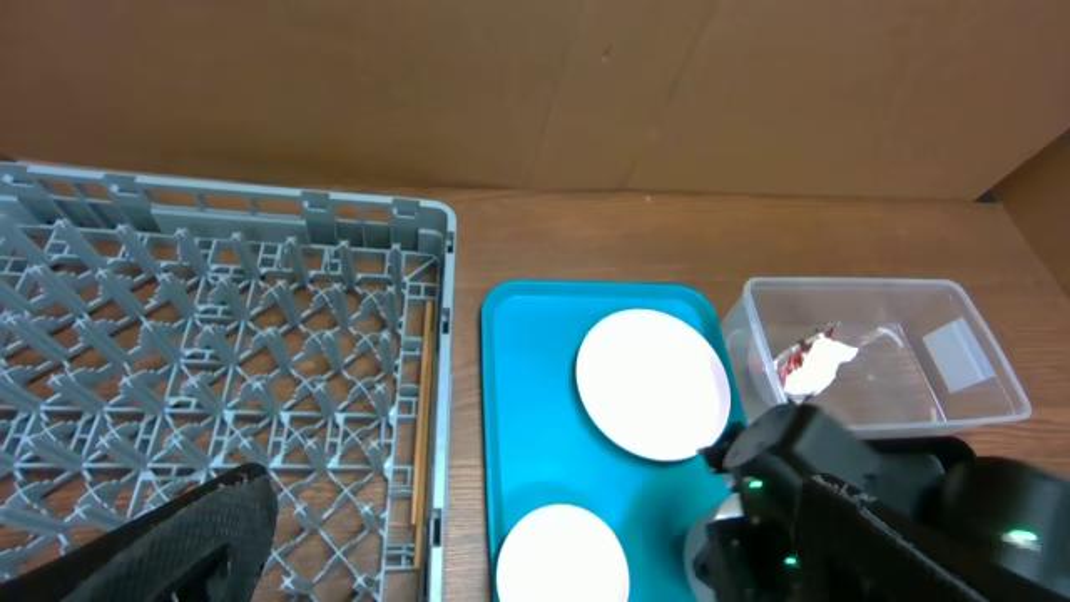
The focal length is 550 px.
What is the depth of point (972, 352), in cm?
67.1
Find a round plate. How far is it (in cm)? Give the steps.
Location: (652, 377)
Opposite edges: (653, 311), (653, 459)
Size in the image = 459 − 311 = 148 px
True size ≈ 17.7 cm
Distance = focal length × true size / size in the image = 550 × 17.7 / 148 = 65.8 cm
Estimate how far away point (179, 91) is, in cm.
56.3
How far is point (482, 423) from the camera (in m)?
0.584
